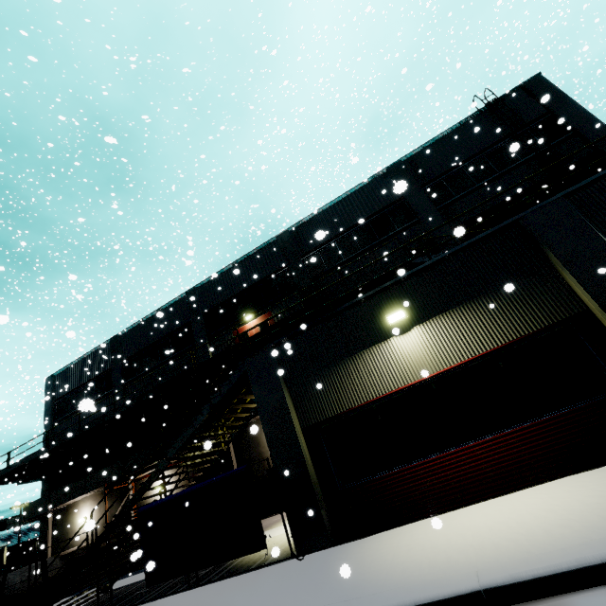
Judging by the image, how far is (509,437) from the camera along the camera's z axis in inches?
244

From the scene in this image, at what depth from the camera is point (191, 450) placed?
18.5m

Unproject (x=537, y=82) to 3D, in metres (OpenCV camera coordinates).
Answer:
(12.42, -11.67, 16.06)

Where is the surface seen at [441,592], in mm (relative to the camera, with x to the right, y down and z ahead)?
(1545, 3222, 3375)

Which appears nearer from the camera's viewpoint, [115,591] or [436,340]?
[436,340]

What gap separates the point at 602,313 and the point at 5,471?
3120cm

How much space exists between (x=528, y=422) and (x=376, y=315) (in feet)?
12.7

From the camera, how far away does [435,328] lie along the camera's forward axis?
7375 mm

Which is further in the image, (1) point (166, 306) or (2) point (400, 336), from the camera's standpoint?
(1) point (166, 306)

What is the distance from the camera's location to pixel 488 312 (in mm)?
7004

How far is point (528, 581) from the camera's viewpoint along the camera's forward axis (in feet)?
10.2

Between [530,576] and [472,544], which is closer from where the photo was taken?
[530,576]

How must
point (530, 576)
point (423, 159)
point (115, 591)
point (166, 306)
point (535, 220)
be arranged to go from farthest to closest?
point (166, 306) > point (423, 159) > point (115, 591) > point (535, 220) > point (530, 576)

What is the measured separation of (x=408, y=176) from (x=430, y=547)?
1753 centimetres

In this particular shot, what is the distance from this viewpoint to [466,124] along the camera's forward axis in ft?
56.6

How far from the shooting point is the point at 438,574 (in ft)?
12.5

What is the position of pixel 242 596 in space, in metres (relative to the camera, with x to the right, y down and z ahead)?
(-1.12, 5.48, 5.66)

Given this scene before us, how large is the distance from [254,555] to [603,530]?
29.3 ft

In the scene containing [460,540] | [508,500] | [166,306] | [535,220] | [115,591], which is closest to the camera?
[460,540]

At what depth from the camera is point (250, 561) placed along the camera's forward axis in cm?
847

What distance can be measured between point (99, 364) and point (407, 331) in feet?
83.5

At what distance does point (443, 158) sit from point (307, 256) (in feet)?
31.3

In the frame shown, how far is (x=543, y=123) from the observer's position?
1566 cm
